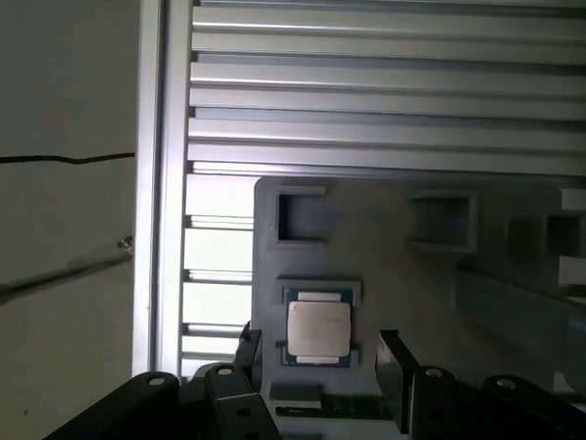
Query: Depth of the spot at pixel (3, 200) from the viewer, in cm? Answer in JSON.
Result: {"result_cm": 111.3}
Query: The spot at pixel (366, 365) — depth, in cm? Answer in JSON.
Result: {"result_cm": 27.2}
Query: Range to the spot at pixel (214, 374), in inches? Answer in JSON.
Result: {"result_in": 4.3}
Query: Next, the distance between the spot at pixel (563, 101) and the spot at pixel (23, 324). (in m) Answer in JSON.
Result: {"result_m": 1.365}
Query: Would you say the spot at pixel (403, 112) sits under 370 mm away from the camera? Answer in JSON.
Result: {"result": true}
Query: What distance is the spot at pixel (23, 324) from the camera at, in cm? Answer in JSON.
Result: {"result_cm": 111.8}
